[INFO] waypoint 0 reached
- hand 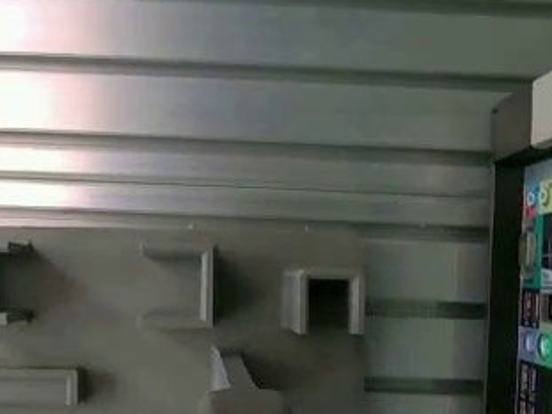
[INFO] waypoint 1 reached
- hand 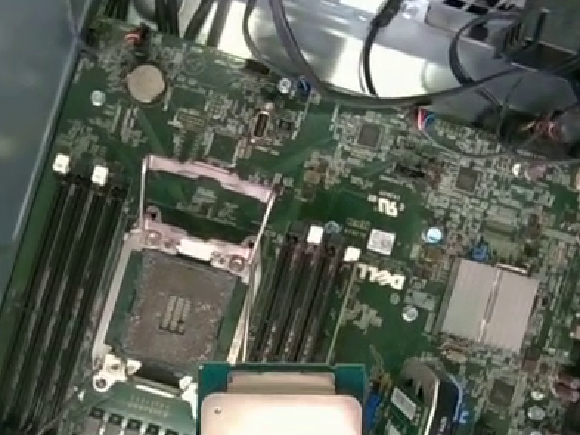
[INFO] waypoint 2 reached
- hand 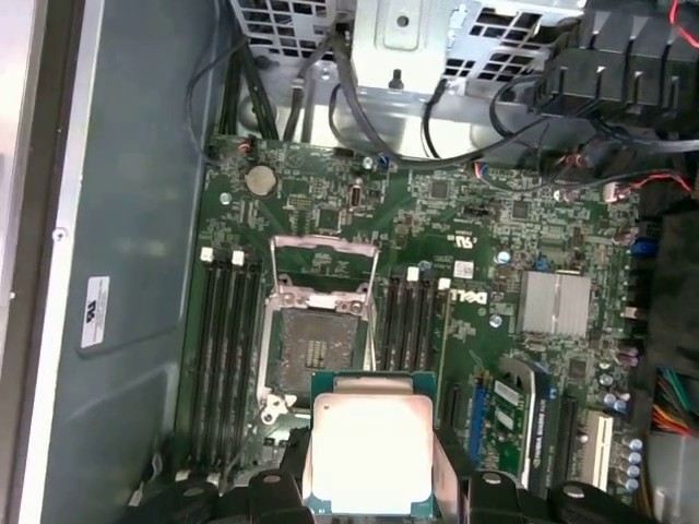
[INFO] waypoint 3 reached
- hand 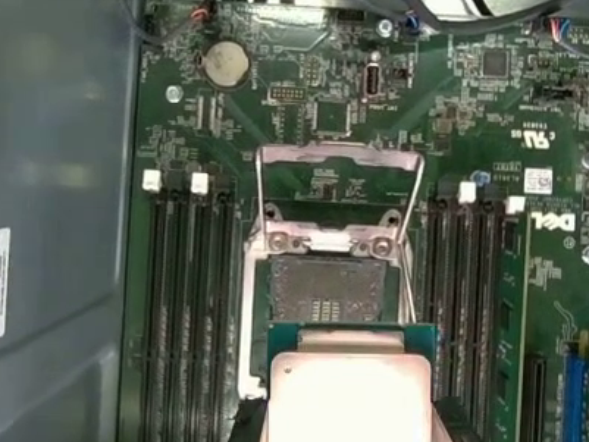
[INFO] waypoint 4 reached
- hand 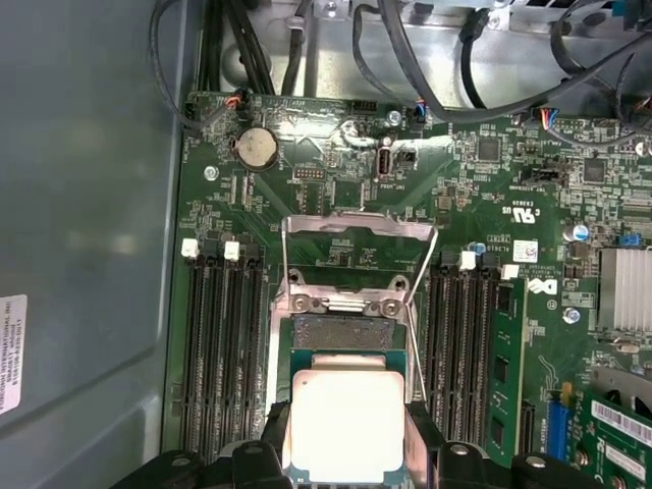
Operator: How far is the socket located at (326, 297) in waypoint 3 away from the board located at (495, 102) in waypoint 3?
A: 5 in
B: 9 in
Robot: A: 5 in
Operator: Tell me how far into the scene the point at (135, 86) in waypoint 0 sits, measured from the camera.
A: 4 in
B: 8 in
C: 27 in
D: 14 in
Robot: D: 14 in
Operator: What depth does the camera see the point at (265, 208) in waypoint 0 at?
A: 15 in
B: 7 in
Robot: A: 15 in
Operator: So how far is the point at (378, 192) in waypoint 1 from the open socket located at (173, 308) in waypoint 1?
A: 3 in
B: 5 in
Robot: B: 5 in
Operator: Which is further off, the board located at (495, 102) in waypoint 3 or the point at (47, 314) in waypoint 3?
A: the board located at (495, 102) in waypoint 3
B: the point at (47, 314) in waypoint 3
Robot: A: the board located at (495, 102) in waypoint 3
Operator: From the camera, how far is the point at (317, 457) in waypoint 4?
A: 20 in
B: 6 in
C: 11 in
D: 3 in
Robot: B: 6 in
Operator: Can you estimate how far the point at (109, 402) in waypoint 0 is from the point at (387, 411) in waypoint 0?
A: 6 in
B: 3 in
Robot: A: 6 in
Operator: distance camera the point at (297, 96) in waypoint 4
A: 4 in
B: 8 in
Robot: B: 8 in
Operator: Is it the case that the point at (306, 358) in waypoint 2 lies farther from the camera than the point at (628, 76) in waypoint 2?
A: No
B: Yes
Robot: B: Yes
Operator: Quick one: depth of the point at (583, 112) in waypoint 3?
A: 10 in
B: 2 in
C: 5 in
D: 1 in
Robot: A: 10 in
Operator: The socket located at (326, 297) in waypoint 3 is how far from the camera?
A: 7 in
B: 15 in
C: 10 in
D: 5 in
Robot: C: 10 in
